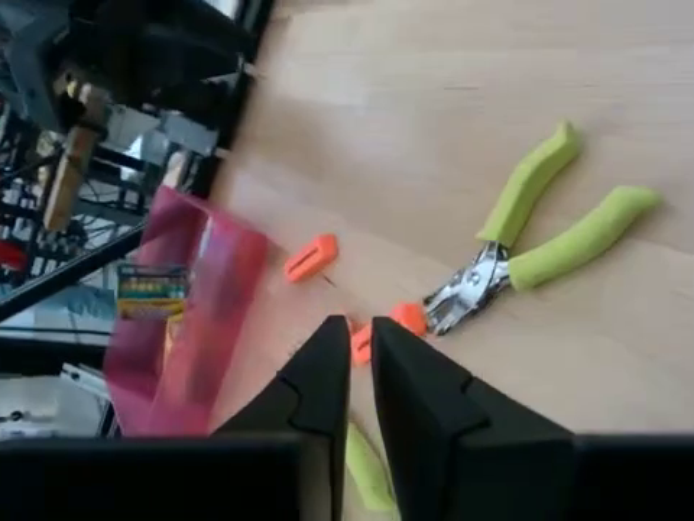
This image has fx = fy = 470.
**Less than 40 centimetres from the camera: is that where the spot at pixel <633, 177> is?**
Yes

